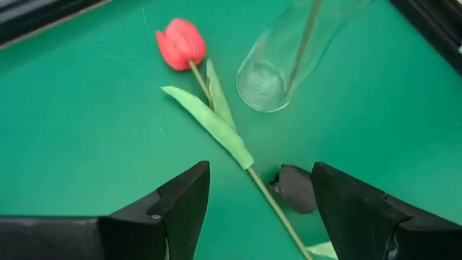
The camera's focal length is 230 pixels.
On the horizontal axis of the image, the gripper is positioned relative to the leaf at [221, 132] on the right.
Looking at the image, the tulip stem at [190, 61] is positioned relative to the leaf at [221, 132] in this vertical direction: up.
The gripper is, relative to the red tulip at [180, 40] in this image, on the right.
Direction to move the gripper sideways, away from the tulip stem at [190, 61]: right.
